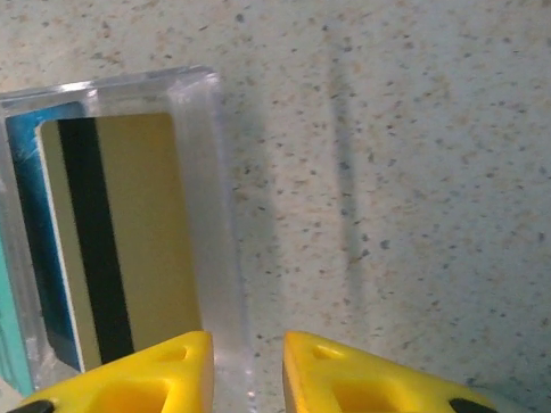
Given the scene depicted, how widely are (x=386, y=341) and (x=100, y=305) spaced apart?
0.435 ft

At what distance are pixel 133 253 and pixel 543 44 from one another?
180 mm

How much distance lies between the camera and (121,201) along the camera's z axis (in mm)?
123

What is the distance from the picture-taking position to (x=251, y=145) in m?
0.179

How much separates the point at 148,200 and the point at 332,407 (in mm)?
90

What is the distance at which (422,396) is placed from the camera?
6.6 centimetres

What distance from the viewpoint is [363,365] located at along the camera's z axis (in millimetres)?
75

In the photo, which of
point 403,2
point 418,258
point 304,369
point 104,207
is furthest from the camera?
point 418,258

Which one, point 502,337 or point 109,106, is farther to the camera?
point 502,337

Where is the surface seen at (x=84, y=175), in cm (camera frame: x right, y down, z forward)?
(-4.9, -0.8, 11.1)

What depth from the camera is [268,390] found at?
0.200m

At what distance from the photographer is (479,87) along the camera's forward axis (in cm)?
18.6

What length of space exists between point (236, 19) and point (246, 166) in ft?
0.188

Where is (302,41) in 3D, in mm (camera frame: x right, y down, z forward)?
(10, -65, 174)

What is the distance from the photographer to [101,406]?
2.65 inches

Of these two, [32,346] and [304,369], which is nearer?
[304,369]

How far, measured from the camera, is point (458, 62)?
183 millimetres

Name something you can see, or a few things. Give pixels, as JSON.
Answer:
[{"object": "clear rack", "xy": [223, 252]}]
